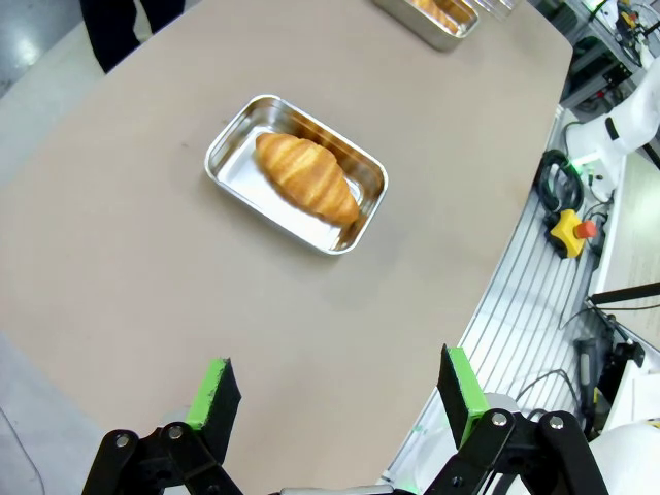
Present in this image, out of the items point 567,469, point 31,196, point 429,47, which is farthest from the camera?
point 429,47

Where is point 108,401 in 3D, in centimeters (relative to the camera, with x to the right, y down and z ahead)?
(-25.2, 14.9, 34.0)

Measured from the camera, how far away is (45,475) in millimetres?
296

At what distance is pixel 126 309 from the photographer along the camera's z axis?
36.3cm

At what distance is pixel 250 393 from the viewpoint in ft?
1.278

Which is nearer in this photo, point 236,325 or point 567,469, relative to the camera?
point 567,469

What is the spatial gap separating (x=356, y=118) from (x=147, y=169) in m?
0.282

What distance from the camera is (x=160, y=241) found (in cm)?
38.6

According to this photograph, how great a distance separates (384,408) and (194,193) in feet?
1.124

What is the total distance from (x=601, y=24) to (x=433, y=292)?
1.575m

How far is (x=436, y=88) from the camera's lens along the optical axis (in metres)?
0.544

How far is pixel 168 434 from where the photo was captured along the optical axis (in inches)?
3.74

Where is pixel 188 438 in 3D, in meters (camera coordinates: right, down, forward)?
(-0.043, 0.050, 0.094)

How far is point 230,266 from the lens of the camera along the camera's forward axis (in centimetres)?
40.7

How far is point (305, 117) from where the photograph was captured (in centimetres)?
41.8

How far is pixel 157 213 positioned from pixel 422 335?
355mm

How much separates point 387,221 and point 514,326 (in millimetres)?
358

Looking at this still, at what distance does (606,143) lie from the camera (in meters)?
0.699

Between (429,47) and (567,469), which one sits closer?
(567,469)

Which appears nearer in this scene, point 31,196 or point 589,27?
point 31,196

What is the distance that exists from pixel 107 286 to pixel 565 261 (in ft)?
2.732

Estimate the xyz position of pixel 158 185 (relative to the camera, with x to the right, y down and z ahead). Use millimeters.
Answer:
(-209, -95, 395)

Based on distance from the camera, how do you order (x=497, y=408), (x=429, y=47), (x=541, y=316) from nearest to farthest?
(x=497, y=408) < (x=429, y=47) < (x=541, y=316)
